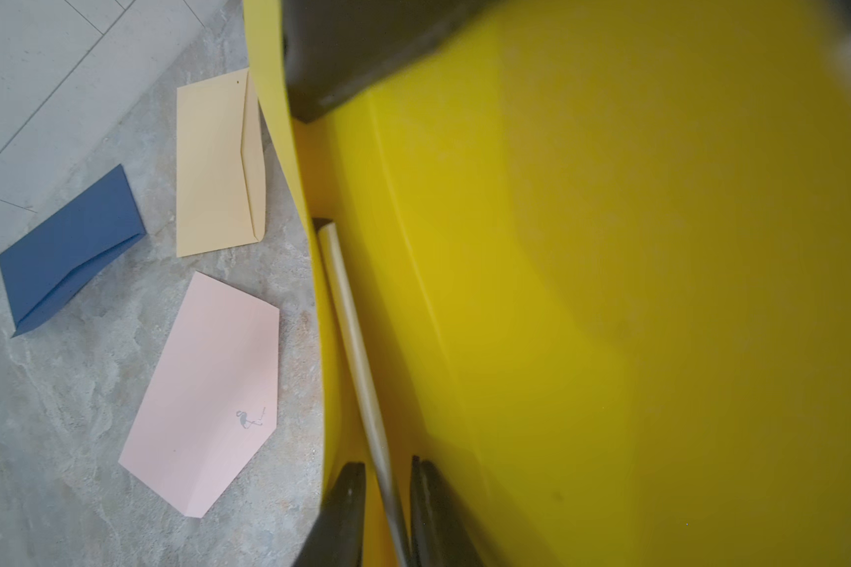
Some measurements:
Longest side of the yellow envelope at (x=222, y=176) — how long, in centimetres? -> Around 21.0 centimetres.
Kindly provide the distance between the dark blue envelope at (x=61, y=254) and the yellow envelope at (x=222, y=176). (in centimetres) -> Around 23.1 centimetres.
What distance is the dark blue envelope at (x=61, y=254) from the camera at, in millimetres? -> Around 416 millimetres.
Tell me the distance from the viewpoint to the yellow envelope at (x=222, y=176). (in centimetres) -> Around 39.4 centimetres.
